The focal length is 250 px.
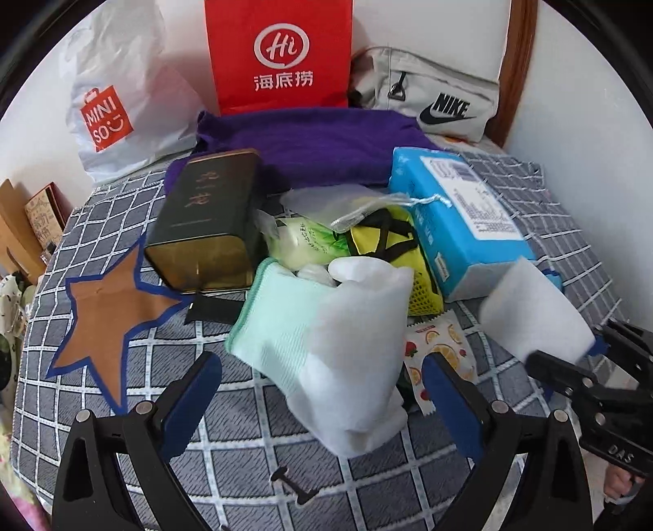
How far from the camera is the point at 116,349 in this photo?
0.498ft

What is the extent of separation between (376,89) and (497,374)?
0.472 m

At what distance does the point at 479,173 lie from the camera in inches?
12.92

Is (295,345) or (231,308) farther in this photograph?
(231,308)

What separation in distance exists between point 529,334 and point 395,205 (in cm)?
13.7

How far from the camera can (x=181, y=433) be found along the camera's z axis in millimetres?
67

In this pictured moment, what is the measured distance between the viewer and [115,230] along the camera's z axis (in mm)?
230

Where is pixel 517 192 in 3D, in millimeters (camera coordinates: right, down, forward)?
(334, -156, 313)

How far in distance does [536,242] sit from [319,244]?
0.918ft

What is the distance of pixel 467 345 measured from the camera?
164 mm

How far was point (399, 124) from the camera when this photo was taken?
13.22 inches

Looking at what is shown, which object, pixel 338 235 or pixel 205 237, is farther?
pixel 338 235

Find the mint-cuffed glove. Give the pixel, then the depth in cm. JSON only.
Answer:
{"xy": [327, 351], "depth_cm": 11.5}

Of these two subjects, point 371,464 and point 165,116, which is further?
point 165,116

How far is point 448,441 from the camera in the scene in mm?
131

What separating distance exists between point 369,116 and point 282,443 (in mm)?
466

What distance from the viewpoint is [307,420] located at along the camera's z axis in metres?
0.123

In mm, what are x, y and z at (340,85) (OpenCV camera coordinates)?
(31, -337, 329)
